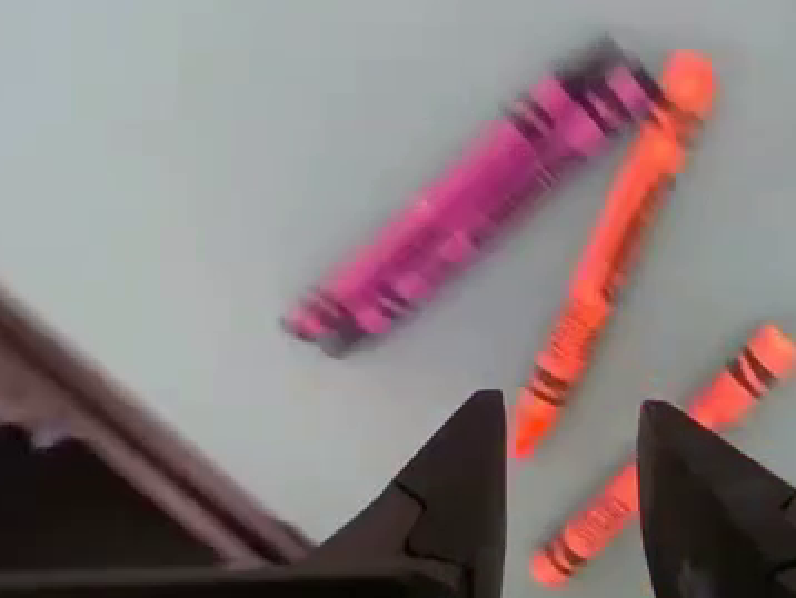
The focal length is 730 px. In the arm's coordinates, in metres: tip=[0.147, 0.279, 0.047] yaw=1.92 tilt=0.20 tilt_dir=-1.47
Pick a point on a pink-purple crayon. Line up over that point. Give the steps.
Pink-purple crayon: pixel (465, 201)
Where the gripper would land: (596, 328)
Gap right in the picture ~ -0.027 m
Gap up in the picture ~ 0.027 m
Picture right, in the arm's axes = (cos(yaw), sin(yaw)) = (cos(1.92), sin(1.92)) = (-0.342, 0.940)
Picture up, in the arm's axes = (-sin(yaw), cos(yaw)) = (-0.940, -0.342)
Move = gap right * picture right + gap up * picture up = -0.027 * (-0.342, 0.940) + 0.027 * (-0.940, -0.342) = (-0.016, -0.035) m
Target = tip + move = (0.147, 0.279) + (-0.016, -0.035) = (0.131, 0.244) m
Distance to move = sqrt((-0.016)**2 + (-0.035)**2) = 0.038 m
Lined up before the move (within 0.02 m)? 0.038 >= 0.02, so no
